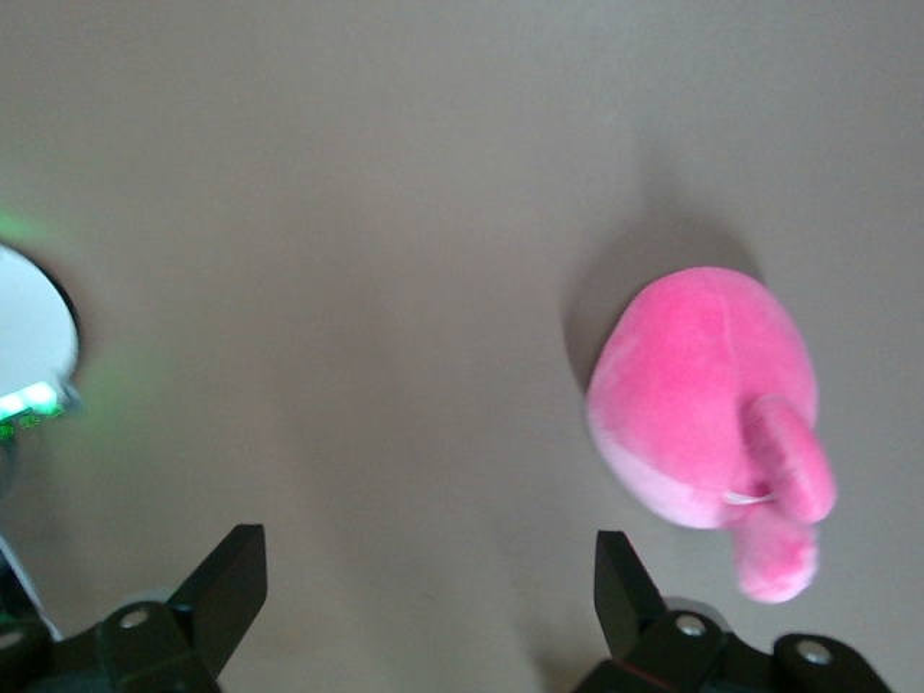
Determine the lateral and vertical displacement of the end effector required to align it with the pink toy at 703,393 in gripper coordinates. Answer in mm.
144 mm to the right / 26 mm up

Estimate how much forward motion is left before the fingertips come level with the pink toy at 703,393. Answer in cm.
15 cm

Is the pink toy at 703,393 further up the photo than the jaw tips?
yes

